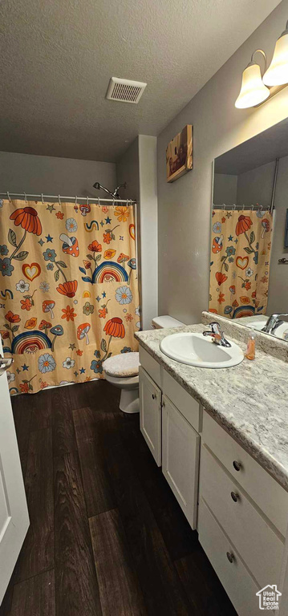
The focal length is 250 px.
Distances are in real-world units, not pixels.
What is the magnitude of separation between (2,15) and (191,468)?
6.82ft

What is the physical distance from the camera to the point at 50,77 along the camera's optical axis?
4.68 ft

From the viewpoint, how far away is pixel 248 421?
2.34ft

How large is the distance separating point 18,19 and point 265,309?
173 cm

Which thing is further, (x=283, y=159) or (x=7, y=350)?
(x=7, y=350)

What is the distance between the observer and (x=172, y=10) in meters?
1.06

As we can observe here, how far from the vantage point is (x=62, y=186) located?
2.70 m

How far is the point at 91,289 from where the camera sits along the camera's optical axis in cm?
238

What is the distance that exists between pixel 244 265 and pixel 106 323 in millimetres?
1521

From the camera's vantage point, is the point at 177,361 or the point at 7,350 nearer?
the point at 177,361

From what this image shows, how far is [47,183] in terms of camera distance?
8.68 ft

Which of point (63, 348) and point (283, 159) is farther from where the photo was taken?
point (63, 348)

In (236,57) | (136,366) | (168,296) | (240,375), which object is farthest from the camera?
(168,296)

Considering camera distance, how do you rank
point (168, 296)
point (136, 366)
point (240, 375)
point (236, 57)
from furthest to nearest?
1. point (168, 296)
2. point (136, 366)
3. point (236, 57)
4. point (240, 375)

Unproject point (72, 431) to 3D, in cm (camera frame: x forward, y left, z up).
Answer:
(181, 53, -91)

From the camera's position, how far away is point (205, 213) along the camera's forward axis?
5.29 ft

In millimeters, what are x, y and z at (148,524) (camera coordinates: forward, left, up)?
(1186, -23, -1045)

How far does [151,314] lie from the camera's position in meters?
2.56

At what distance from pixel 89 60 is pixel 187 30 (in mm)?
519

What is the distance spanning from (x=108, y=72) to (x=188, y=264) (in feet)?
4.04

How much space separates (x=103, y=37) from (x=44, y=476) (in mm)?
2348

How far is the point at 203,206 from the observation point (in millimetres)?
1627

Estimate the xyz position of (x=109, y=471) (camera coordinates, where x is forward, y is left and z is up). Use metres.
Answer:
(1.48, 0.21, -0.98)
